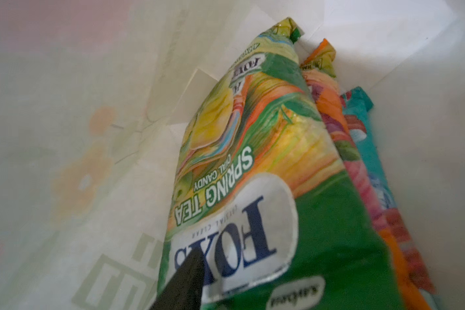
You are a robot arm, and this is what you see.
My fingers need to get to the green packet at (268, 208). Left or right, up or down, forward or back, by how much each? Answer in inches.
right: 0 inches / up: 1 inch / forward: 0 inches
